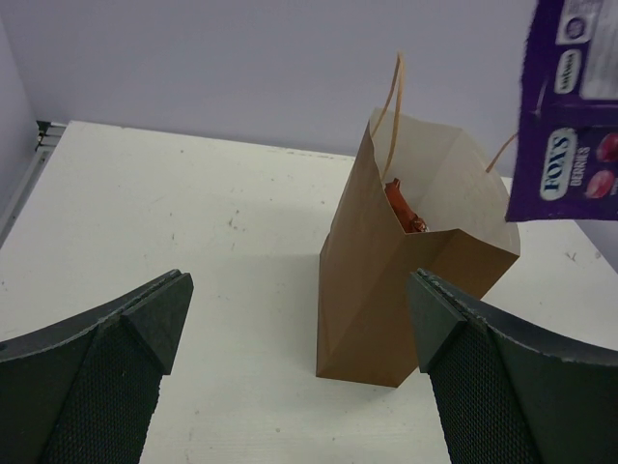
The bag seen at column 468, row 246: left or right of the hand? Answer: right
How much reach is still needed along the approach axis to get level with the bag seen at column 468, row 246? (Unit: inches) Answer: 4.6 inches
